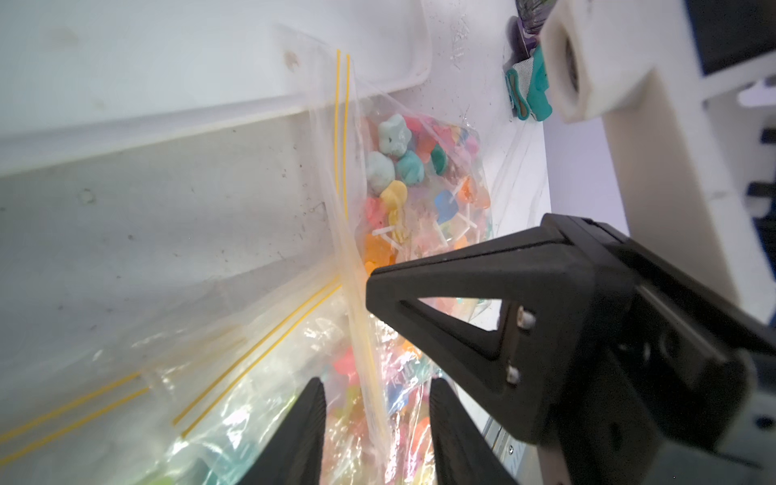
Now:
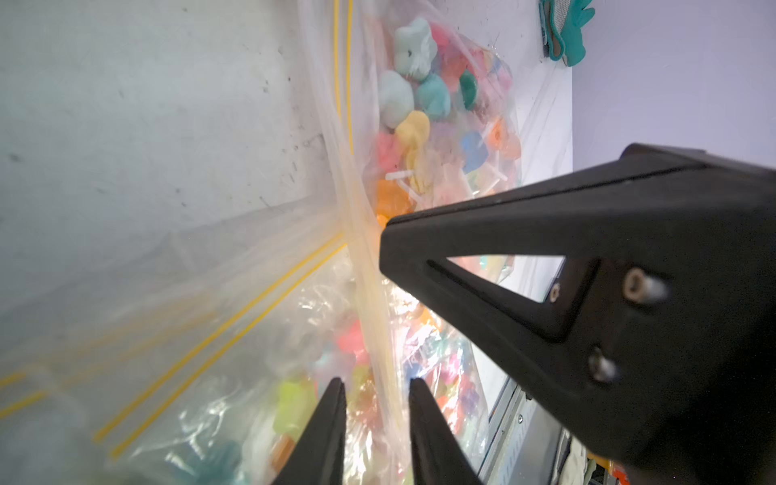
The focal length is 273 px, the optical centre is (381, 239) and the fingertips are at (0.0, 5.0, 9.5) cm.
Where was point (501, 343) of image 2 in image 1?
[453, 362]
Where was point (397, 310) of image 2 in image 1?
[382, 338]
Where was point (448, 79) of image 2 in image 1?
[421, 154]
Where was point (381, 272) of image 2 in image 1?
[366, 308]
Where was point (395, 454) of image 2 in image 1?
[382, 464]
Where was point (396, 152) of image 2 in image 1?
[381, 213]
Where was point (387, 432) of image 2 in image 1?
[375, 443]
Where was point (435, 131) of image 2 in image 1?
[411, 194]
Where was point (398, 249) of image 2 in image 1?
[378, 292]
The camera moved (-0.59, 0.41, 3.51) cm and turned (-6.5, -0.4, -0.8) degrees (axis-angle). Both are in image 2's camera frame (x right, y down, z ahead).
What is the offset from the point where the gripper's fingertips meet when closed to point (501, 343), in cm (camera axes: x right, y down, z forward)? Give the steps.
Same point in image 1: (453, 362)
Lens distortion: small
With the camera's turn undone = (453, 362) rotated by (6.5, 0.4, 0.8) degrees = (450, 328)
Shift in x = 450 - 501 = -51 px
Pixels from centre = 450 - 381 = 69 px
Depth = (focal length * move right - pixels from centre * move ahead) / shift = (273 * (-0.59) - 69 * 3.51) / (-51) = (-161.07 - 242.19) / (-51) = -403.26 / (-51) = 7.9 cm
Right of the camera ≈ 3.5 cm
Down from the camera ≈ 2.8 cm
From the fingertips = (right, down, depth) - fingertips = (3.5, 2.8, 7.9) - (0.0, 5.0, 9.5) = (3.5, -2.2, -1.6) cm
If I closed now, would that point be between the fingertips? no
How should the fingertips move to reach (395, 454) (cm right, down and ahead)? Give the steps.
Same point in image 1: (382, 464)
Lens distortion: small
With the camera's turn undone = (382, 464) rotated by (6.5, 0.4, 0.8) degrees = (381, 416)
Shift in y = 416 - 454 = -38 px
Pixels from centre = 416 - 239 = 177 px
Depth = (focal length * move down - pixels from centre * move ahead) / shift = (273 * 0.41 - 177 * 3.51) / (-38) = (111.93 - 621.27) / (-38) = -509.34 / (-38) = 13.4 cm
Right of the camera ≈ 0.7 cm
Down from the camera ≈ 9.9 cm
From the fingertips = (right, down, depth) - fingertips = (0.7, 9.9, 13.4) - (0.0, 5.0, 9.5) = (0.7, 4.9, 3.9) cm
If I closed now, would that point be between the fingertips? no
